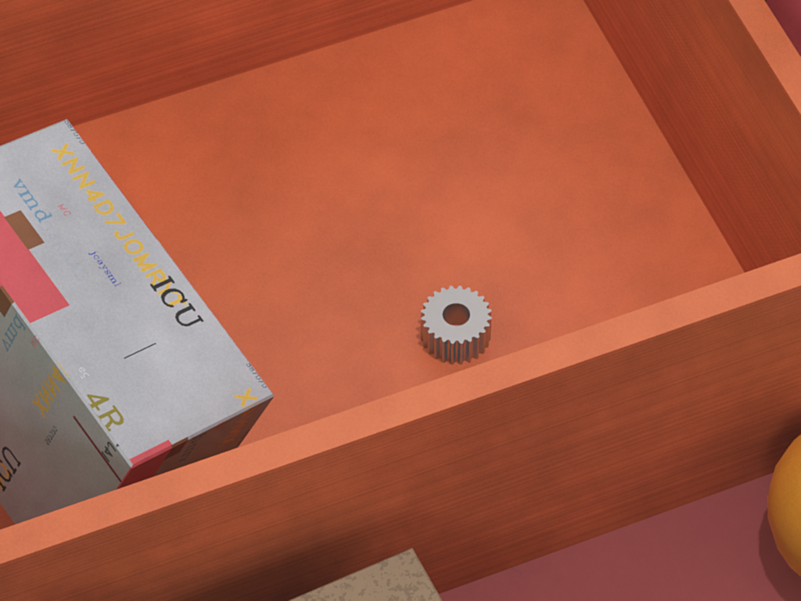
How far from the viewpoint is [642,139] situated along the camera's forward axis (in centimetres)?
113.6

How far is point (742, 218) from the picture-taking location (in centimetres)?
108.1

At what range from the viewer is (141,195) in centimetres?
112.0

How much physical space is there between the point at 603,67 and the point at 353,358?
0.17 m

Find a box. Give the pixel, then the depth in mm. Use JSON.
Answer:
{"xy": [101, 340], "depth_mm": 944}

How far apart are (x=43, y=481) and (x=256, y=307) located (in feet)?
0.50

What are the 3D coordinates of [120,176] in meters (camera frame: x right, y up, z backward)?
(-0.110, 0.048, -1.126)

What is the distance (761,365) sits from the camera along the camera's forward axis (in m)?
0.98

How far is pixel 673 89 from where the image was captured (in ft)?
3.64

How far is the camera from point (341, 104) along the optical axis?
3.760 feet

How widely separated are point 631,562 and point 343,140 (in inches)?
8.53

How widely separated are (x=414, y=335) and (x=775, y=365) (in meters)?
0.16

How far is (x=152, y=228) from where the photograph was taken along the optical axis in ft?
3.65

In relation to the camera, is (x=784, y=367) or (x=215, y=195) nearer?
(x=784, y=367)

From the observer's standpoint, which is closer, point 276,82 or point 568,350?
point 568,350

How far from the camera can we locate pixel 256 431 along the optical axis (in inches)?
41.63

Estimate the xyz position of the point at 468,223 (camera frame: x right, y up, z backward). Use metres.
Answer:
(0.026, 0.030, -1.112)
